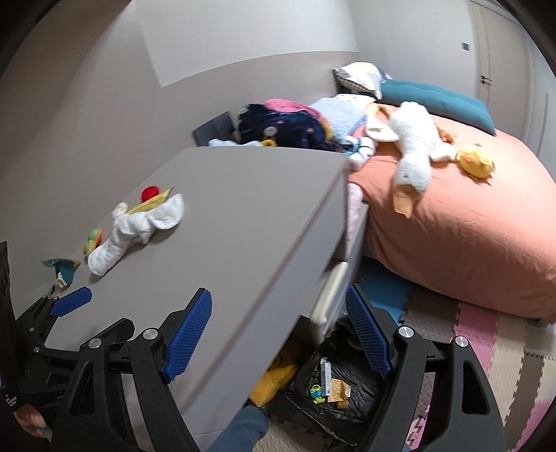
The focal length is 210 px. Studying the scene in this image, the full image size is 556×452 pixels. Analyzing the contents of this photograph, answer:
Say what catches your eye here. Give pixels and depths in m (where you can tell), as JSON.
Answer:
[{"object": "black bag", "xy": [365, 379], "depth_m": 0.638}, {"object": "teal wrapper", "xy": [62, 266]}, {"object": "orange cover", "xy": [468, 226]}, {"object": "drawer handle", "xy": [328, 296], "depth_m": 0.512}, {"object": "trouser leg", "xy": [240, 431]}, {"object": "white goose plush", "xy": [413, 149], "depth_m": 0.674}]

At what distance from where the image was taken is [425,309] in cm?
76.7

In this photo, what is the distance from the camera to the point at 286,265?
242 millimetres

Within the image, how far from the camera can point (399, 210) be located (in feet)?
1.959

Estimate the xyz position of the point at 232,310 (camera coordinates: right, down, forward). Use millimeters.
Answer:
(-45, 75, 198)

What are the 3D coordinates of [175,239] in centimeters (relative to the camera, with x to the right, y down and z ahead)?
(-15.2, 0.7, 29.0)

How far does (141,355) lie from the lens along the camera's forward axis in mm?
58

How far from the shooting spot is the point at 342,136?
747 mm

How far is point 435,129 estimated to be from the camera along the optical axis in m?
0.742

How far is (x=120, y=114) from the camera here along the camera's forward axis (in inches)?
14.41

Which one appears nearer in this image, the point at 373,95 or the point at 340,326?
the point at 340,326

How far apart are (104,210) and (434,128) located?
1.346 meters

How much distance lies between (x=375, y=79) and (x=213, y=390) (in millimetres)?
2008

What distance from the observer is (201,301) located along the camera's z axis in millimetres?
102

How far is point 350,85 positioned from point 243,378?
6.173ft

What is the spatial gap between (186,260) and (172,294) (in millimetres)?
50

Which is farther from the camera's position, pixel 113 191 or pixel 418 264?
pixel 418 264

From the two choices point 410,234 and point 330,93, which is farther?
point 330,93
